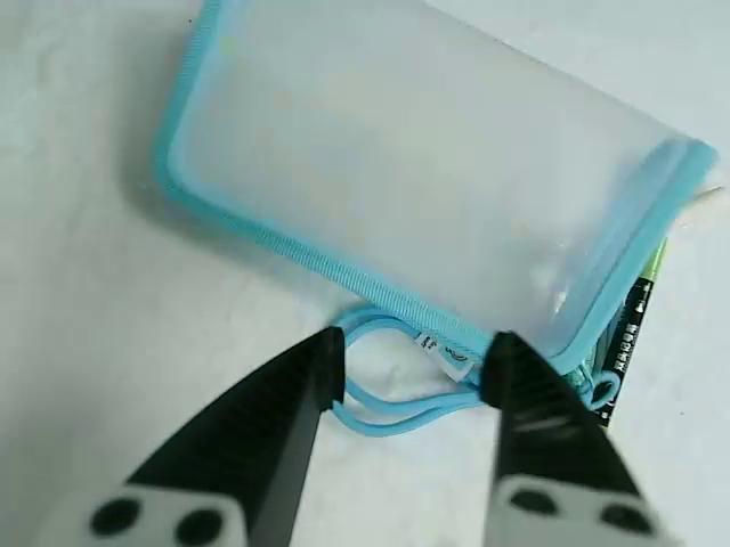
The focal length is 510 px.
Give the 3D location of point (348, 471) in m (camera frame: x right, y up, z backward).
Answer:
(-0.012, -0.089, -0.232)

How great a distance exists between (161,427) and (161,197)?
108 mm

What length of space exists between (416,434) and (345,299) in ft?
0.238

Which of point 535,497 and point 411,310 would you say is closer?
point 535,497

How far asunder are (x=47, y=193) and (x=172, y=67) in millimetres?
89

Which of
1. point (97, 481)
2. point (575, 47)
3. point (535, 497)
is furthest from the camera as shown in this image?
point (575, 47)

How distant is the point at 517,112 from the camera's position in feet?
0.953

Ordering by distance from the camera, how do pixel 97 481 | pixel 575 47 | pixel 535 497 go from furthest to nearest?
pixel 575 47 → pixel 97 481 → pixel 535 497

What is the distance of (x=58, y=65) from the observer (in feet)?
0.856

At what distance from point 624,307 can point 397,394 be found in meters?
0.127

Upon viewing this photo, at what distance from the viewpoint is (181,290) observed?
0.241 metres

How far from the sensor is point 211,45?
0.266m

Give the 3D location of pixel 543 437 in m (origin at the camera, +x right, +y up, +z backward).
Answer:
(0.031, -0.030, -0.095)

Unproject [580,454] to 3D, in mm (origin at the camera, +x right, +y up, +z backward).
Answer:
(36, -31, -90)

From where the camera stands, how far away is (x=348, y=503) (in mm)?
229

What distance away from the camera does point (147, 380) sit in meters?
0.229

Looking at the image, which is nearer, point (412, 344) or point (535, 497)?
point (535, 497)

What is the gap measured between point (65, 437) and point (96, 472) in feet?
0.066

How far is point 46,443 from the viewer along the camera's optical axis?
0.713ft

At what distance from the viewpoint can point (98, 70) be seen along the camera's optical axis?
263 mm

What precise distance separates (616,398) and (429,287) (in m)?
0.109

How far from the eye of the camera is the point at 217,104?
0.264 metres

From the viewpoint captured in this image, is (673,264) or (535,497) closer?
(535,497)
